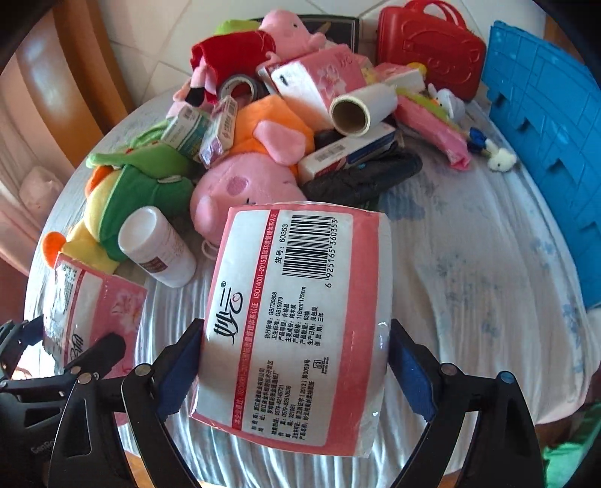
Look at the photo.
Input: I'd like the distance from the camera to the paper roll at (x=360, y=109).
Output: 21.5 centimetres
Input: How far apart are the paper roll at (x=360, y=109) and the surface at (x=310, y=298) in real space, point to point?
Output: 22.7 centimetres
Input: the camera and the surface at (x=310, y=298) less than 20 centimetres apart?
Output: yes
